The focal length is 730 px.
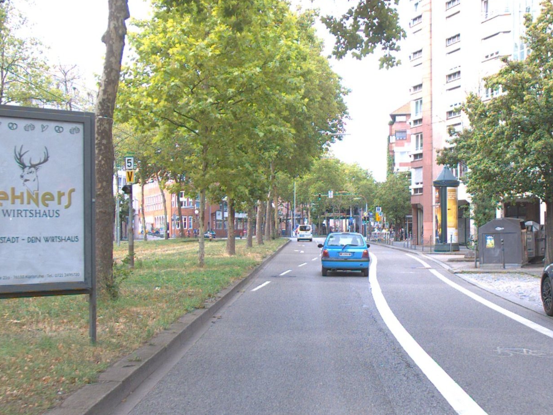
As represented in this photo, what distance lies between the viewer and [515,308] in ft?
46.5

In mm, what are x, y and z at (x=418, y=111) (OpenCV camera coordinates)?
(11797, -7572, 60021)

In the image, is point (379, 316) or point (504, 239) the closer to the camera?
point (379, 316)

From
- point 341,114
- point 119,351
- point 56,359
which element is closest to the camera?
point 56,359

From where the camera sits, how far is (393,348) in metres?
9.29

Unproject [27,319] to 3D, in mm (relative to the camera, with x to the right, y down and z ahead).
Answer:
(-3464, 1494, 10450)

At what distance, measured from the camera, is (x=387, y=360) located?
844 cm

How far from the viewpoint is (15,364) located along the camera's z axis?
7.18 metres

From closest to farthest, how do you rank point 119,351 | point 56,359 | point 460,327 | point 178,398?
point 178,398, point 56,359, point 119,351, point 460,327

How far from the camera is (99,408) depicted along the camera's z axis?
5.78m

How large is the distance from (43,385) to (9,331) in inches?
137

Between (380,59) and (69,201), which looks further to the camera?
(380,59)

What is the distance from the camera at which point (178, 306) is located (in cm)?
1208

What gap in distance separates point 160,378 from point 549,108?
20169mm

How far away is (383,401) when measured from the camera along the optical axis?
6.44 metres

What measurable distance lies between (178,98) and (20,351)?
46.6 ft

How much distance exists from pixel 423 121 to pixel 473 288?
41435 mm

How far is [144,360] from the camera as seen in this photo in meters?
7.58

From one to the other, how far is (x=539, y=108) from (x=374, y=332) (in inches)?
636

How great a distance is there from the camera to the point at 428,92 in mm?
58388

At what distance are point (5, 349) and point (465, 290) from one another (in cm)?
1299

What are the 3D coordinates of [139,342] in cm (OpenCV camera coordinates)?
(-159, 151, 864)

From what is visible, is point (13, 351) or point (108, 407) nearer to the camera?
point (108, 407)
